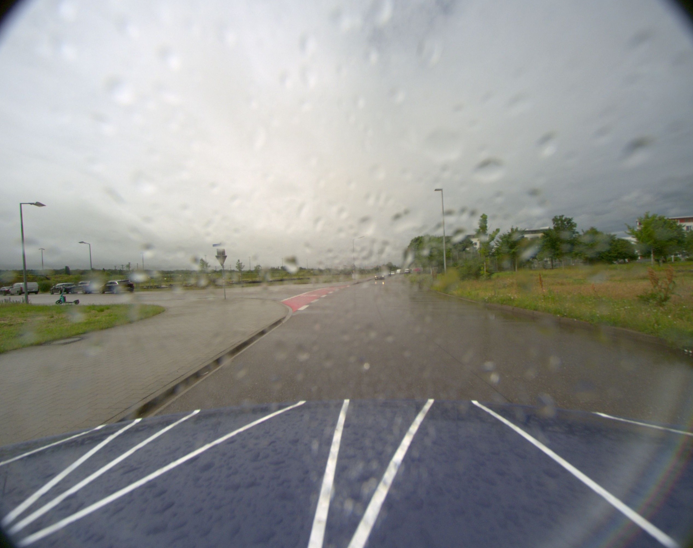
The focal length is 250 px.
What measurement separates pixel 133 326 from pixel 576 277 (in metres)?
31.1

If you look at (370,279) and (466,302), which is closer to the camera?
(466,302)

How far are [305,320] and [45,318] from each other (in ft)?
40.1

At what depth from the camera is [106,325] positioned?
27.2 feet

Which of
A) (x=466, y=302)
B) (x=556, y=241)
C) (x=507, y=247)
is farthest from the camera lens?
(x=556, y=241)

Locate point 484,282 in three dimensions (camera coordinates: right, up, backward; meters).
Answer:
(10.57, -0.65, -19.10)

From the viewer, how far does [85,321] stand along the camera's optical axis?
10026mm

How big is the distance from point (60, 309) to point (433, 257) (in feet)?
164

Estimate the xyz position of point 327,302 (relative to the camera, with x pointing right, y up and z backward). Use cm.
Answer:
(-111, -163, -1407)

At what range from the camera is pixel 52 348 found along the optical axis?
5.82 meters

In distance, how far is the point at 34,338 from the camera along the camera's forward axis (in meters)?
7.30

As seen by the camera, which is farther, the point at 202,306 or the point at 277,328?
the point at 202,306

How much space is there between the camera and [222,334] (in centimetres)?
684

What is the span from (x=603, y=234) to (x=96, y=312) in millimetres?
98754

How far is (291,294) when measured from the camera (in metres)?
20.0

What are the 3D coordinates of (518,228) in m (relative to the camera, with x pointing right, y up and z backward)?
(17.11, 4.54, -24.83)

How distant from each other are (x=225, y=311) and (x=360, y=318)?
6.32 metres

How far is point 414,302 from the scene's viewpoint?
13.9 metres

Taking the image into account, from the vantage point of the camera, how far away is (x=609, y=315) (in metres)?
6.36

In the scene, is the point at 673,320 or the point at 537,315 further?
the point at 537,315

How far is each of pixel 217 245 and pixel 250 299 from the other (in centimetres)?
430

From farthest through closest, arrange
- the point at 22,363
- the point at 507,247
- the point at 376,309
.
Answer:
the point at 507,247 > the point at 376,309 > the point at 22,363

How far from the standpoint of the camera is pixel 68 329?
8.64m
